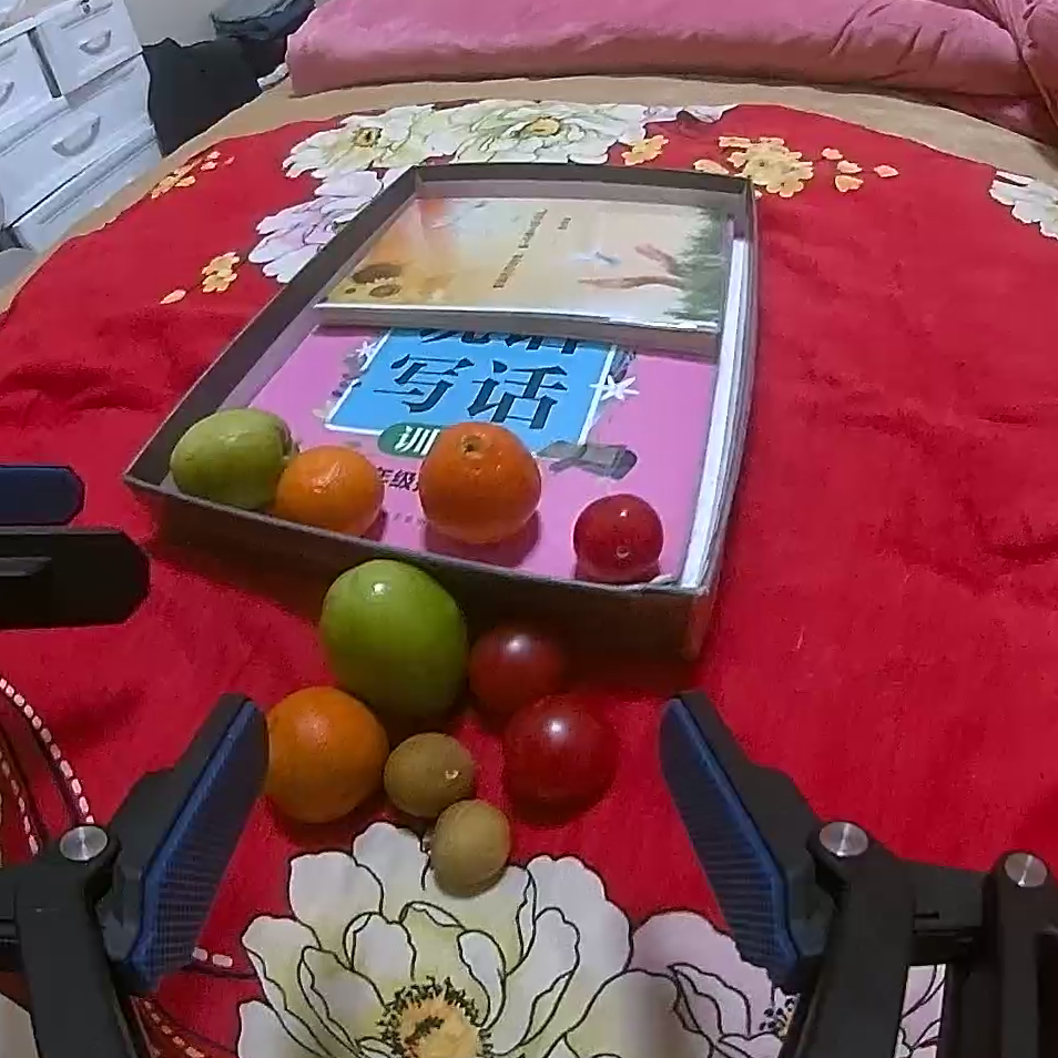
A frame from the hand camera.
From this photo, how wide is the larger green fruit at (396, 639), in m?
0.044 m
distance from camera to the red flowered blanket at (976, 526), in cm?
20.4 cm
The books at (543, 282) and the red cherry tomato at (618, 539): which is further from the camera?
the books
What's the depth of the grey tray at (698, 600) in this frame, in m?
0.176 m
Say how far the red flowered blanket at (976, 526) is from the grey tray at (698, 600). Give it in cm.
13.3 cm
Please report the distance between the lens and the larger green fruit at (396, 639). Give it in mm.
191 mm
